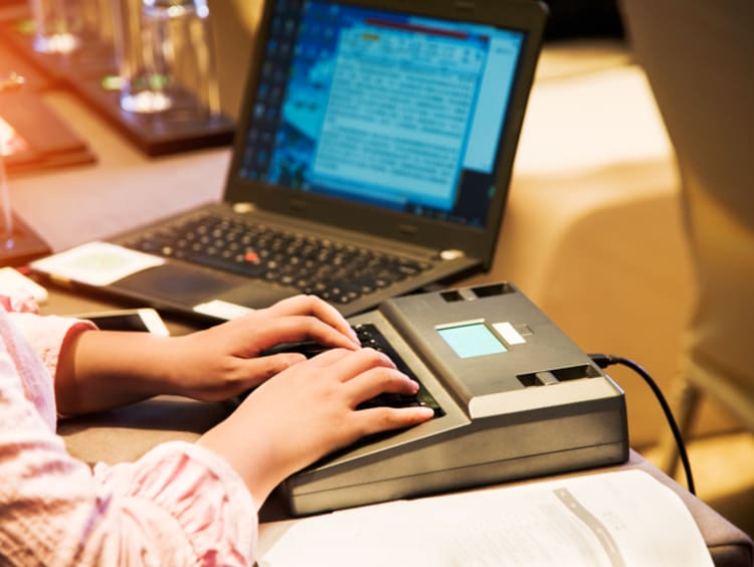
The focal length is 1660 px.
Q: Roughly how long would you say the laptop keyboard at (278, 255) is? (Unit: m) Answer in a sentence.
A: The overall length of the laptop keyboard at (278, 255) works out to 0.3 metres.
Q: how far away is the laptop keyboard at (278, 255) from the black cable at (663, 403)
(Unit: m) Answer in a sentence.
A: The straight-line distance between the black cable at (663, 403) and the laptop keyboard at (278, 255) is 0.4 metres.
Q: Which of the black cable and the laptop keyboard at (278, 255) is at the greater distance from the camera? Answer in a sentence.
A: Of the black cable and the laptop keyboard at (278, 255), the more distant from the viewpoint is the laptop keyboard.
